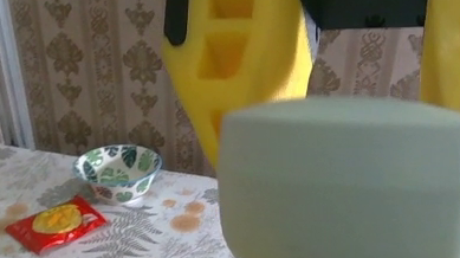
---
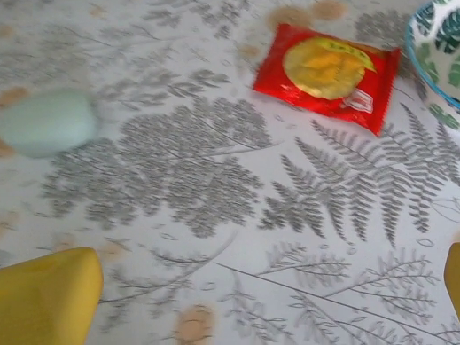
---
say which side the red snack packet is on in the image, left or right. right
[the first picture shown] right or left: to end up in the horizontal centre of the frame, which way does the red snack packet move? right
